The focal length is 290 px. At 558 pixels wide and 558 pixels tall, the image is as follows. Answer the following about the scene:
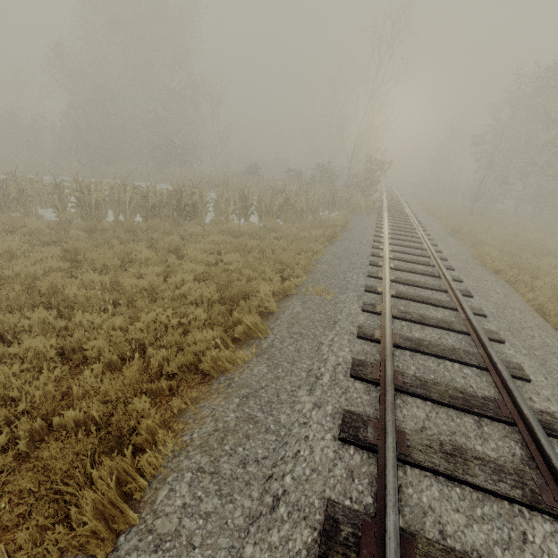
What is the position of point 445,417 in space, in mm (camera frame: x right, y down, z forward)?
(1998, 1656, 3413)

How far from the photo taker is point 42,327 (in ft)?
17.3

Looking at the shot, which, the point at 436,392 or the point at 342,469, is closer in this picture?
the point at 342,469

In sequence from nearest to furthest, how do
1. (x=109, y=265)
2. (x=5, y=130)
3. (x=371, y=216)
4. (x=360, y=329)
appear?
(x=360, y=329)
(x=109, y=265)
(x=371, y=216)
(x=5, y=130)

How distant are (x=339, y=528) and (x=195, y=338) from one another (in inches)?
135

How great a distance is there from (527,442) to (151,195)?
13.4 metres

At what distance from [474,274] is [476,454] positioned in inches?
301

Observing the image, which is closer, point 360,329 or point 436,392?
point 436,392

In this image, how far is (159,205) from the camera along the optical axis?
12.4 metres

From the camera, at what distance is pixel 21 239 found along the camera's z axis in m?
8.33

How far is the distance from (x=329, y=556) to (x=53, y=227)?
12.4 meters

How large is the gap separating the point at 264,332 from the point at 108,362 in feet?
8.26

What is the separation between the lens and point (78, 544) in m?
2.12

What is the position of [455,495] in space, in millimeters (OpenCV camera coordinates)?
(1599, 1964, 2577)

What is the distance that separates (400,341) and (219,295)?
4.06 meters

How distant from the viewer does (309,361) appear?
172 inches

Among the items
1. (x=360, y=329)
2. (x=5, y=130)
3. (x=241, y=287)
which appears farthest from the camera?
(x=5, y=130)

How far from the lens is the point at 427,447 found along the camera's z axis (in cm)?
295

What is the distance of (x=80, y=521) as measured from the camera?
2170 millimetres

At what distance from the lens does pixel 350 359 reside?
4277 millimetres

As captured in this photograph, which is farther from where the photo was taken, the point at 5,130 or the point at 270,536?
the point at 5,130

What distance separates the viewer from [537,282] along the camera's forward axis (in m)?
9.08

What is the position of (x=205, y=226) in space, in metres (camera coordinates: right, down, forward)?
(-2.97, -2.10, 11.56)
